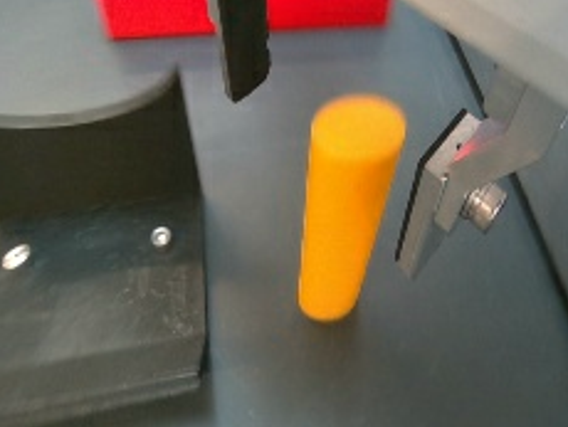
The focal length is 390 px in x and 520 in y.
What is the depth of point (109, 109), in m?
0.189
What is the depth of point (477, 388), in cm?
20.2
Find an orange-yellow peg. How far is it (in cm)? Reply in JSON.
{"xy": [356, 141], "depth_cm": 13.3}
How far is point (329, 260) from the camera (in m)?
0.171
